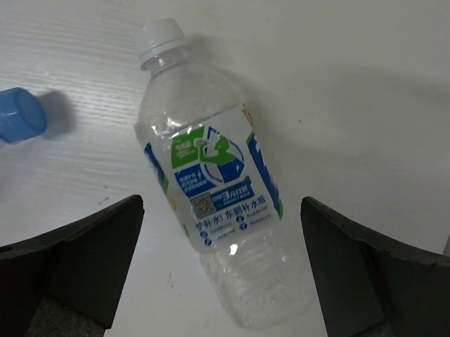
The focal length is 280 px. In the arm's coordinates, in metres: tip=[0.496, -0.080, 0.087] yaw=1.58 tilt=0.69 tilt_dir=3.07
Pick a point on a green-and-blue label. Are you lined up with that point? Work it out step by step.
Green-and-blue label: pixel (211, 183)
Spot straight below the gripper: (220, 201)
Error right in the picture ≈ -0.005 m
Error up in the picture ≈ 0.010 m
Picture right, in the arm's axes = (cos(yaw), sin(yaw)) = (cos(1.58), sin(1.58)) = (-0.009, 1.000)
Picture up, in the arm's axes = (-sin(yaw), cos(yaw)) = (-1.000, -0.009)
Move = error right · picture right + error up · picture up = -0.005 · (-0.009, 1.000) + 0.010 · (-1.000, -0.009) = (-0.010, -0.005) m
New position = tip + move = (0.496, -0.080) + (-0.010, -0.005) = (0.486, -0.085) m
Length of the move = √((-0.010)² + (-0.005)²) = 0.011 m
Lined up (within 0.02 m)? 0.011 < 0.02, so yes
